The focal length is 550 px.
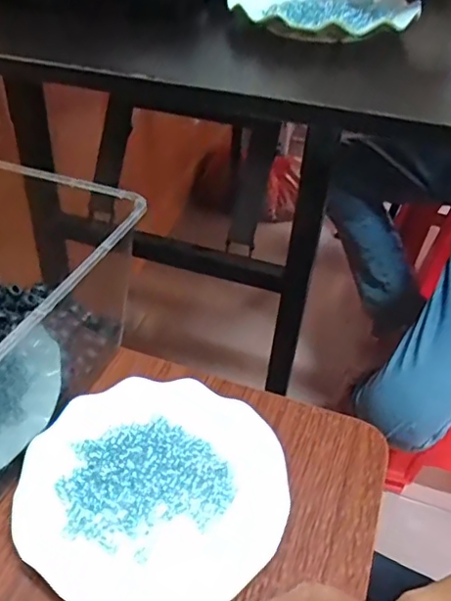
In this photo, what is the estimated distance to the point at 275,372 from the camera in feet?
2.457

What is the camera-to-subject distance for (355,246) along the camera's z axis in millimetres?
1011

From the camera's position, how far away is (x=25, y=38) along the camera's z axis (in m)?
0.643

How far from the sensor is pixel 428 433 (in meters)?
0.644

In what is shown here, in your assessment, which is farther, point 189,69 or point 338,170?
point 338,170

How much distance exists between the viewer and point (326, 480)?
0.420m

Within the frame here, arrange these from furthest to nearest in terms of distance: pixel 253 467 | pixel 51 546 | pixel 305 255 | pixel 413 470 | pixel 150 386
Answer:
1. pixel 413 470
2. pixel 305 255
3. pixel 150 386
4. pixel 253 467
5. pixel 51 546

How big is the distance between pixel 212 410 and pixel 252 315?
0.958m

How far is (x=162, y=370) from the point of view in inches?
19.48

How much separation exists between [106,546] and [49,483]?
62 millimetres

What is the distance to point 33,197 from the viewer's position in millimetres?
705

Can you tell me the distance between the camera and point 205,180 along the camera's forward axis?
160.6 cm

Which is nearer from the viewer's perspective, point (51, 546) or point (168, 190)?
point (51, 546)

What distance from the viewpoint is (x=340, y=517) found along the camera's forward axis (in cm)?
39.6

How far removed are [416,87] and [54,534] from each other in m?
0.527

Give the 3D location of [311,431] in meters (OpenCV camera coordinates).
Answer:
(0.072, 0.109, 0.457)

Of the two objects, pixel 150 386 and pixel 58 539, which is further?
pixel 150 386

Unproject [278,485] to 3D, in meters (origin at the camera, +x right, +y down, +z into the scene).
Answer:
(0.038, 0.132, 0.385)

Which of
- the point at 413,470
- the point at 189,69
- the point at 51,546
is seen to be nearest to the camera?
the point at 51,546

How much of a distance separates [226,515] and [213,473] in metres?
0.033

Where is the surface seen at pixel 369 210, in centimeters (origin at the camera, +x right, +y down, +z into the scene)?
(26.6, -16.5, 104.9)

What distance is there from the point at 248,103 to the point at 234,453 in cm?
27.5

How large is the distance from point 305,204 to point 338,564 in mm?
361
